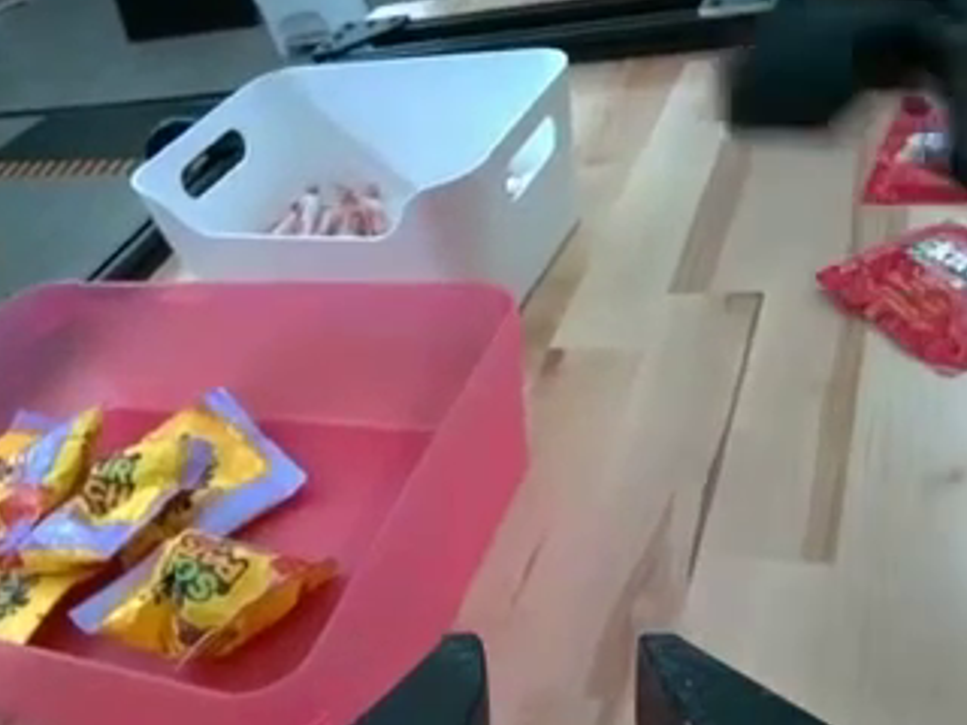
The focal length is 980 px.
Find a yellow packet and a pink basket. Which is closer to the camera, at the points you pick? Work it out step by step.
Yellow packet: pixel (213, 587), depth ≈ 32.6 cm
Pink basket: pixel (376, 370), depth ≈ 40.0 cm
Compare the depths: 32.6 < 40.0
Answer: yellow packet
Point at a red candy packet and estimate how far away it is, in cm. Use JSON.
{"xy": [926, 285], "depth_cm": 39.4}
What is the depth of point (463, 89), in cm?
50.5
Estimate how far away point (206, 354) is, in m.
0.43
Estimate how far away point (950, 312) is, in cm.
38.0
